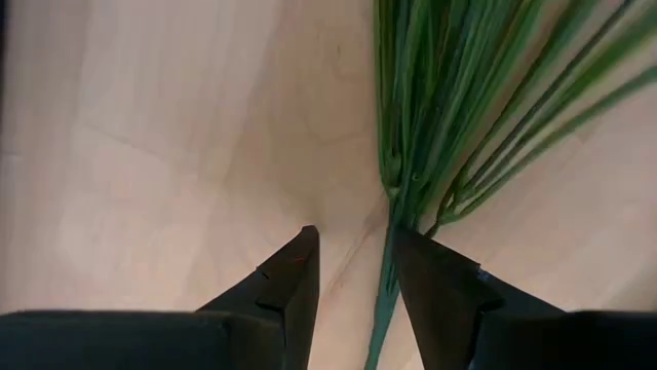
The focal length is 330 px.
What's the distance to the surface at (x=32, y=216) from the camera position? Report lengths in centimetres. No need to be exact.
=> 11 centimetres.
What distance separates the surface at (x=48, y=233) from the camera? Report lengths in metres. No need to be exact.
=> 0.11 metres.
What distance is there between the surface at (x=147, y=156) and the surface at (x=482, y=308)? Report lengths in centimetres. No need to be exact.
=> 10 centimetres.
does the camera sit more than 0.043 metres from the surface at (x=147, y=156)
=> Yep.
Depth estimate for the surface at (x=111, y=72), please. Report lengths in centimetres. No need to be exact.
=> 9 centimetres.
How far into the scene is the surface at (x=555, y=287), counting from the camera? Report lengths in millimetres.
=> 116 millimetres.
